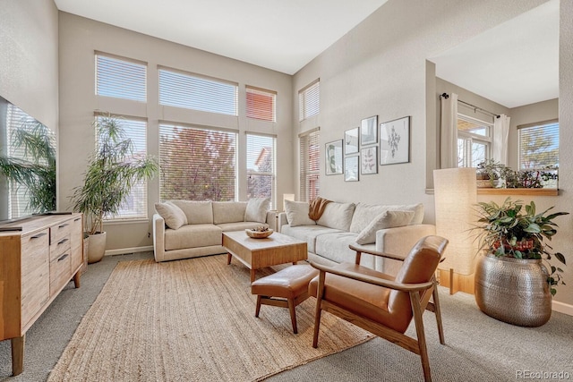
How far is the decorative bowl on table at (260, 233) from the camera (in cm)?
318.4
